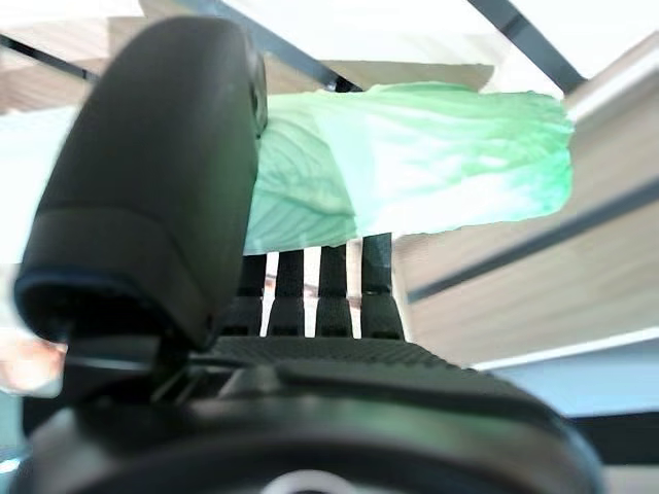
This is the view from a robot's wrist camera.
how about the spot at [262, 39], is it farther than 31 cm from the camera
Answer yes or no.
No
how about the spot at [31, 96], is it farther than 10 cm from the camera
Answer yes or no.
Yes
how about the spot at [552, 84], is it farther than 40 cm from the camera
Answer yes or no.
No
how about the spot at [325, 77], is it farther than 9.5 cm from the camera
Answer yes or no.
Yes
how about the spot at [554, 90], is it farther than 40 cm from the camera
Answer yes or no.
No
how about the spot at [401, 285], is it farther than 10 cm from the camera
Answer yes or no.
Yes
